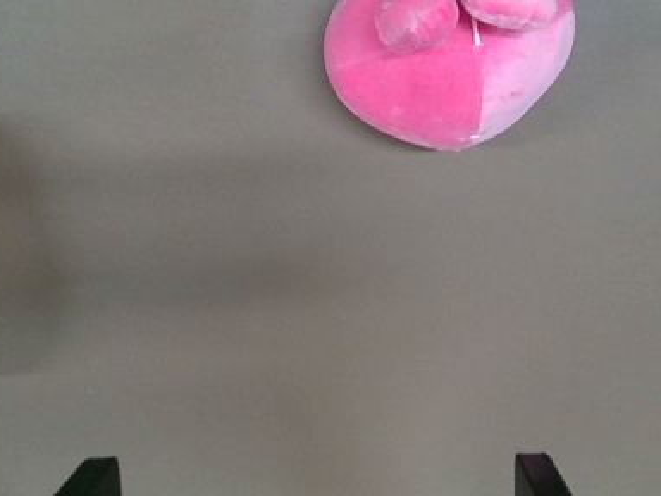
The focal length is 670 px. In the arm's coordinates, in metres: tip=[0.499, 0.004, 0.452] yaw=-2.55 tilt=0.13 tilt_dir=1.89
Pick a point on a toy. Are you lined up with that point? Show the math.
Toy: pixel (450, 35)
Spot straight below the gripper: (363, 172)
Gap right in the picture ~ 0.061 m
Gap up in the picture ~ 0.113 m
Picture right, in the arm's axes = (cos(yaw), sin(yaw)) = (cos(-2.55), sin(-2.55)) = (-0.830, -0.558)
Picture up, in the arm's axes = (-sin(yaw), cos(yaw)) = (0.558, -0.830)
Move = gap right * picture right + gap up * picture up = 0.061 * (-0.830, -0.558) + 0.113 * (0.558, -0.830) = (0.012, -0.128) m
Target = tip + move = (0.499, 0.004) + (0.012, -0.128) = (0.511, -0.124) m
Distance to move = sqrt(0.012**2 + (-0.128)**2) = 0.129 m
Lined up (within 0.02 m)? 0.129 >= 0.02, so no
